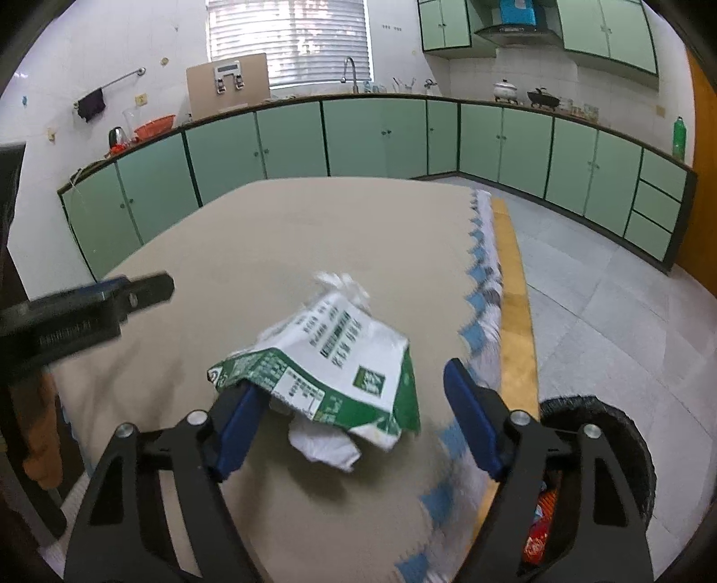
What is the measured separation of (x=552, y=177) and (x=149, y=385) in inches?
90.65

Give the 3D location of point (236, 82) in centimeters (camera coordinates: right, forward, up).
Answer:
(-77.7, 121.3, 133.1)

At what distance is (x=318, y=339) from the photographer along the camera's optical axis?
4.54 inches

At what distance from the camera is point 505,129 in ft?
5.52

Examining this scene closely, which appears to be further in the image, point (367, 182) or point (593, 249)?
point (593, 249)

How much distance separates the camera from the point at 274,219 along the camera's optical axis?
0.37 m

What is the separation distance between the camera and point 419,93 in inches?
85.12

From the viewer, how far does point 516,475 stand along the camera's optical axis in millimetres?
49

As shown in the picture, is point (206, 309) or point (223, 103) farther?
point (223, 103)

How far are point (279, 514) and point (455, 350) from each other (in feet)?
0.45

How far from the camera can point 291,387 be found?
93mm

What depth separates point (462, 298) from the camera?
199mm

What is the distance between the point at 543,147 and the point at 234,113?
2094 mm

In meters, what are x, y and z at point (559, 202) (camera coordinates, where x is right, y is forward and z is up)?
(1.495, 1.583, 0.683)

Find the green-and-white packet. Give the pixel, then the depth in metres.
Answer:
(334, 359), 0.113 metres

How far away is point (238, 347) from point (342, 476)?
115mm

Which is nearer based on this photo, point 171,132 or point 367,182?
point 367,182

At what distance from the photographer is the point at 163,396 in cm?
14.4
